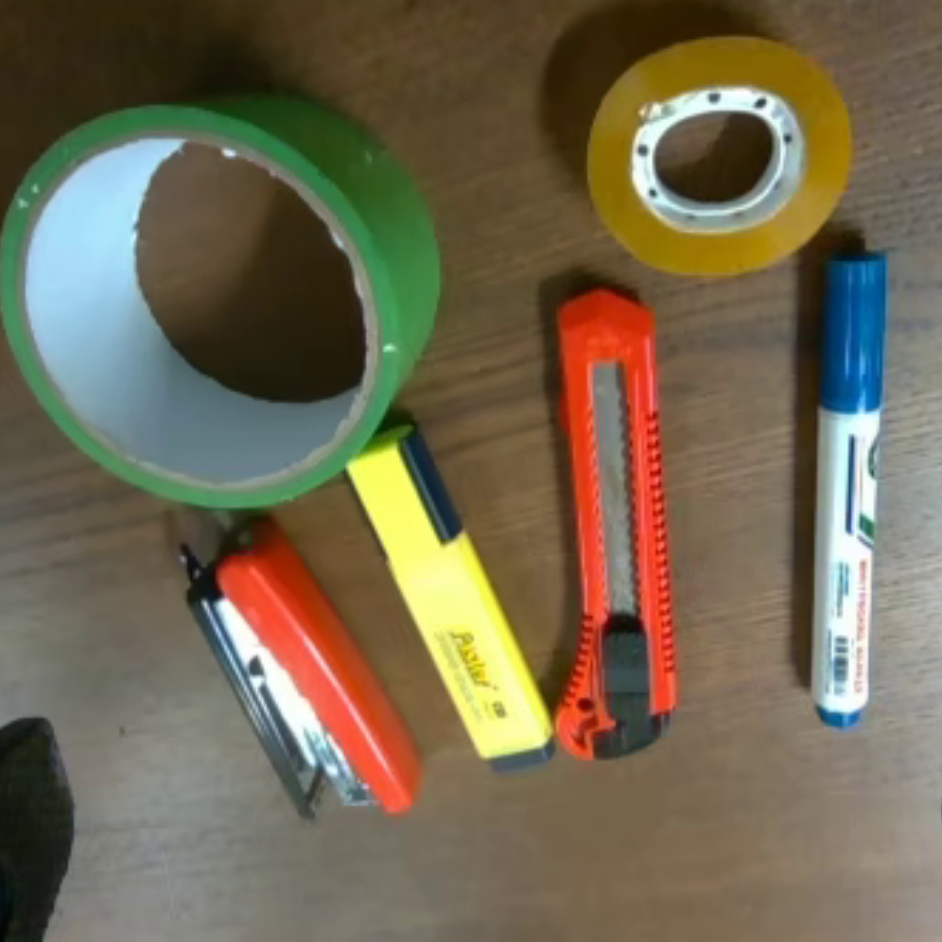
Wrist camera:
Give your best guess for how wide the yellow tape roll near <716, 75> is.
About 0.057 meters.

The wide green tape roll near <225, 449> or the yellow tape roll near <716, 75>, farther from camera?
The wide green tape roll.

